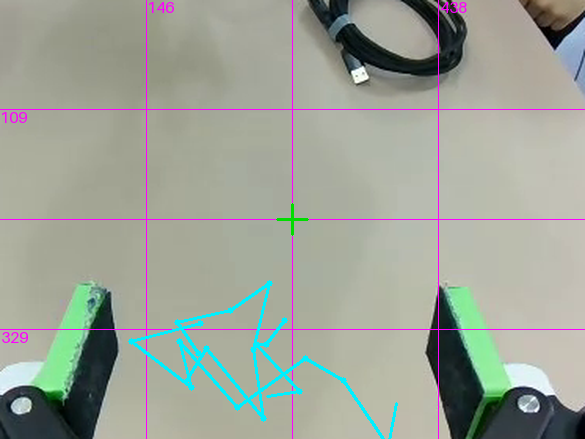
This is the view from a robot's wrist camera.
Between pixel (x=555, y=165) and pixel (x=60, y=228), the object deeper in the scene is pixel (x=555, y=165).
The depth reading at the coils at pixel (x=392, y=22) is 20 in.
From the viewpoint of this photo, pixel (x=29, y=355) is 12 in away.
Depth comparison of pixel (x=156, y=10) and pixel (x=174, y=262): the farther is pixel (x=156, y=10).
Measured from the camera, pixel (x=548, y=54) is 21 in away.
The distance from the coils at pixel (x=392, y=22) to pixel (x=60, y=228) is 14 in.
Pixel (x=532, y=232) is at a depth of 17 in.
